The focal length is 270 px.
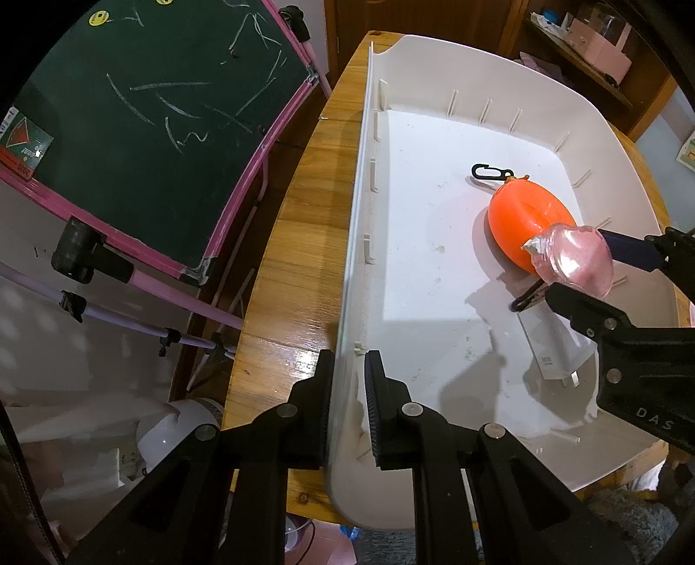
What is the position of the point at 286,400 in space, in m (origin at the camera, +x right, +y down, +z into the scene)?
(-0.040, 0.070, 0.159)

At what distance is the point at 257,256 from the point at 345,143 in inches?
29.08

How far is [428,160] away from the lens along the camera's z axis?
0.670 ft

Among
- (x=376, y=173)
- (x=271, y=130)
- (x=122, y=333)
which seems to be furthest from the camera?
(x=122, y=333)

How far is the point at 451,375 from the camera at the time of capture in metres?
0.156

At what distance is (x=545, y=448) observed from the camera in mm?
129

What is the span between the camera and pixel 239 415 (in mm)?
156

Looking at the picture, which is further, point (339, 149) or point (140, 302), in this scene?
point (140, 302)

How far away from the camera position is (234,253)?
2.903ft

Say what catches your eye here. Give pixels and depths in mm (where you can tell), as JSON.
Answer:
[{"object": "white plastic bin", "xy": [434, 65]}, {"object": "white charger", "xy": [555, 347], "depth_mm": 133}, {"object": "black clip", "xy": [488, 172], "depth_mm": 193}, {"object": "orange round case", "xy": [521, 217], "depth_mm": 139}, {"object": "wooden table", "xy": [295, 217], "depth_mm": 194}, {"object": "pink clear-shelled correction tape", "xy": [573, 257]}]

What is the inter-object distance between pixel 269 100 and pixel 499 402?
0.523 meters

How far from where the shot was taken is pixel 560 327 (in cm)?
13.1

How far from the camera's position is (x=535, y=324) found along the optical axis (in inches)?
5.87

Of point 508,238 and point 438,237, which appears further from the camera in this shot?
point 438,237

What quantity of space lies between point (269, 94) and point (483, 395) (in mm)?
517

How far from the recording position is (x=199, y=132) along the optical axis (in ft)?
0.902

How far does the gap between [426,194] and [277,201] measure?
861mm

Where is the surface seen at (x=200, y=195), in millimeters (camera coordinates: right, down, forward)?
(-199, -130, 307)
